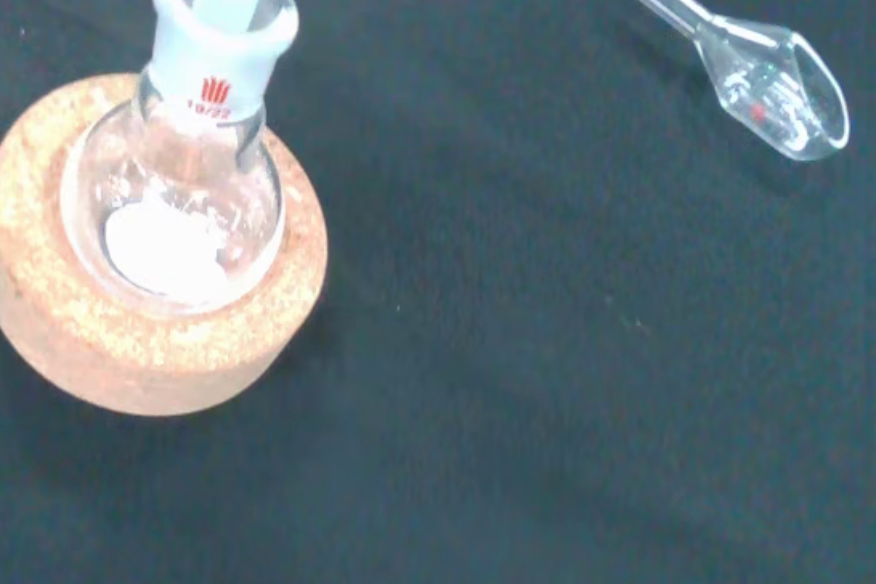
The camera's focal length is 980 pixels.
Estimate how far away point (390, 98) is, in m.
0.314
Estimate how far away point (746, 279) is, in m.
0.353
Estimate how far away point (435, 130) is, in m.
0.317
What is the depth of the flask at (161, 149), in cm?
21.9
